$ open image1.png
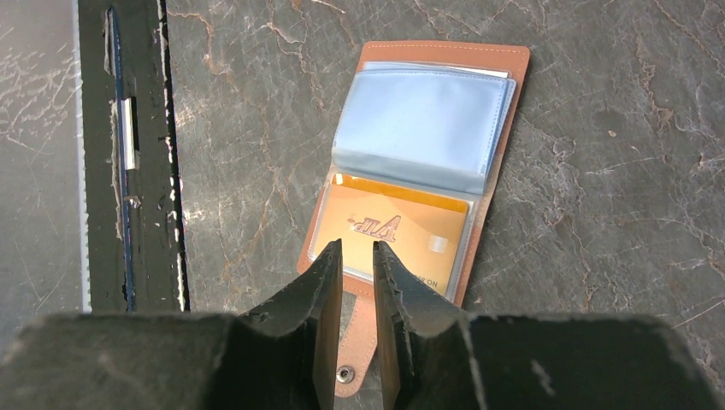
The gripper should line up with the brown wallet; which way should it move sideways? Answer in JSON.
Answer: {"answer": "right"}
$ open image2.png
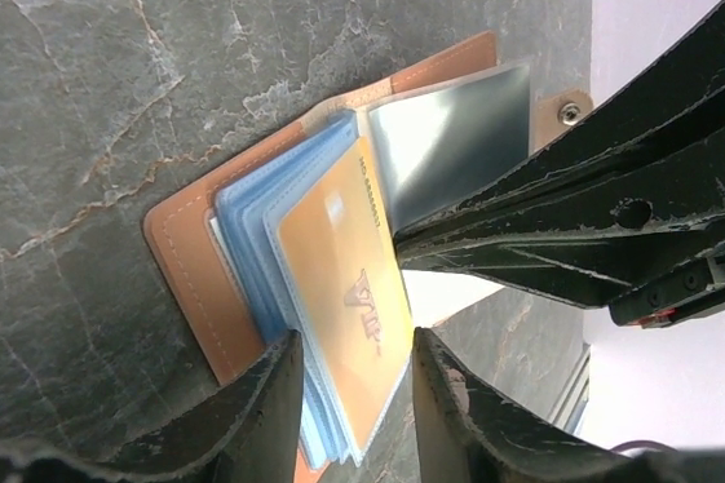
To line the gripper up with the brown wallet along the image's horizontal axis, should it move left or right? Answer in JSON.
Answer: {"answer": "left"}
